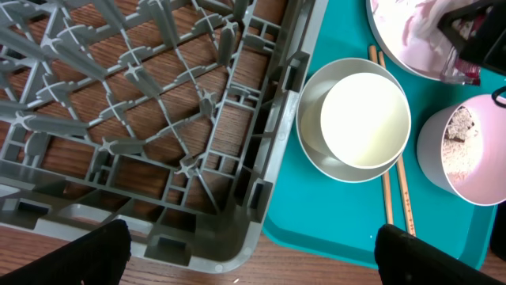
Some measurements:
> In which lateral direction, left or right, does the teal tray located at (x=326, y=214) sit relative to the gripper?
(A) left (B) right
(B)
> Give the distance from the end effector fingertips to the small white cup located at (x=356, y=122).
(A) 97 millimeters (B) 146 millimeters
(B)
> Tell me how to nudge the arm so it's aiming right at the small white bowl located at (x=343, y=67).
(A) 86 millimeters right / 29 millimeters down (B) 86 millimeters right / 29 millimeters up (C) 86 millimeters left / 29 millimeters down (D) 86 millimeters left / 29 millimeters up
(B)
> Depth of the teal tray located at (x=326, y=214) from the viewer?
(A) 86 millimeters (B) 158 millimeters (C) 535 millimeters (D) 291 millimeters
(D)
